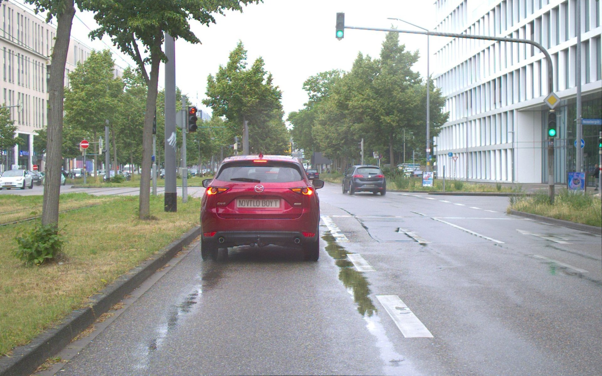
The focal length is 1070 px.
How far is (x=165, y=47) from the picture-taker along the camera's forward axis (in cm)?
2383

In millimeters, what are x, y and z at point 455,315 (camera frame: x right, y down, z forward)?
(1569, 1302, 10753)

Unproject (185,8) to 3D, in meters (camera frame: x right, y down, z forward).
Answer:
(-2.40, -3.69, 22.75)

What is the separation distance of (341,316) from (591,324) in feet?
7.89

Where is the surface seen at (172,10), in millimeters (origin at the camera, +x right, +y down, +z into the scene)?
(-2662, -3640, 22641)

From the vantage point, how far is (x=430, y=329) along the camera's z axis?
991cm

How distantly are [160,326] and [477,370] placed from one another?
3.45 m

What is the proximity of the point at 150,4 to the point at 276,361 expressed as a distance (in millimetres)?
15632

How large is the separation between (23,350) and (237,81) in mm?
70745

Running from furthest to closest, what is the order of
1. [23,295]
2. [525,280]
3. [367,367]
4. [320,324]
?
[525,280], [23,295], [320,324], [367,367]

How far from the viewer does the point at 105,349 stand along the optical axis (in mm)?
8771

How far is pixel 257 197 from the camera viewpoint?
15.8 metres

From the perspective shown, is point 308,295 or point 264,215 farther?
point 264,215

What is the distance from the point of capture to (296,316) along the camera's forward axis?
10.6 m

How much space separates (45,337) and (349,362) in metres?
2.39

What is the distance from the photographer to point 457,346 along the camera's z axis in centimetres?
903

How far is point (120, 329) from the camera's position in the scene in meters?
9.79

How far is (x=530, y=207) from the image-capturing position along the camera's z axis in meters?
34.2

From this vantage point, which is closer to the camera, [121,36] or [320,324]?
[320,324]

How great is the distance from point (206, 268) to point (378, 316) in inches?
226

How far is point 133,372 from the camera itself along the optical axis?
787 centimetres

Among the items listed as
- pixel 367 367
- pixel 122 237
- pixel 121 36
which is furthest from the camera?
pixel 121 36

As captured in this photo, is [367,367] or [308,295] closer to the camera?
[367,367]
